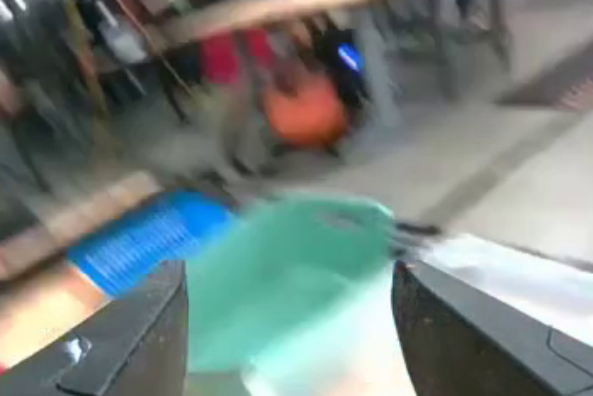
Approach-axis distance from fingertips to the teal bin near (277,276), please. About 0.331 meters, forward only.
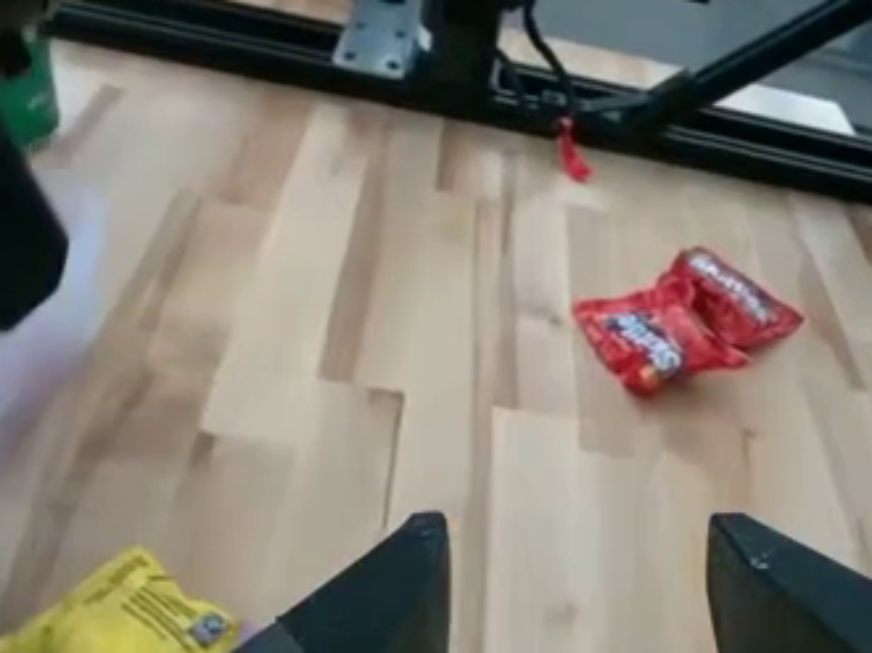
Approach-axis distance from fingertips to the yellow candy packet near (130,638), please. About 0.142 meters, forward only.
